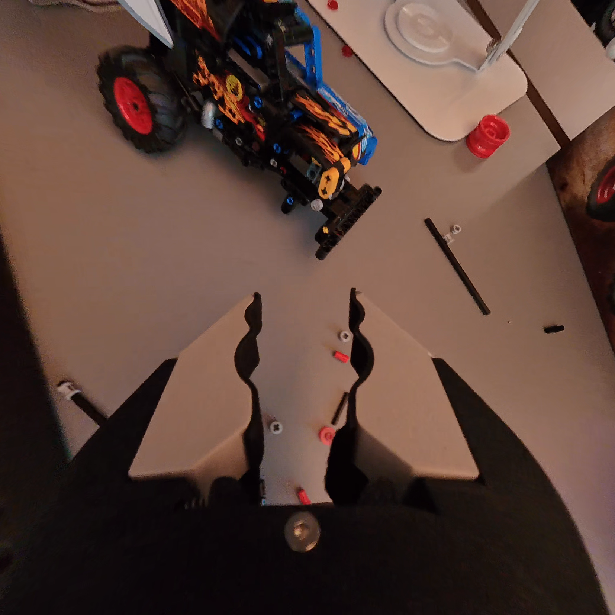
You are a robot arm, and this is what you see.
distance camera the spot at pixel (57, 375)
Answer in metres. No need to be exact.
0.17 metres
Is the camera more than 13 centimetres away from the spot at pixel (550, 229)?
yep
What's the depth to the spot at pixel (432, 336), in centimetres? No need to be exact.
23 centimetres
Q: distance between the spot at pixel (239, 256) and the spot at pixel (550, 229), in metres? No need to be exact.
0.30 metres
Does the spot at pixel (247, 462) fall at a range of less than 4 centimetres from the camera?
nope
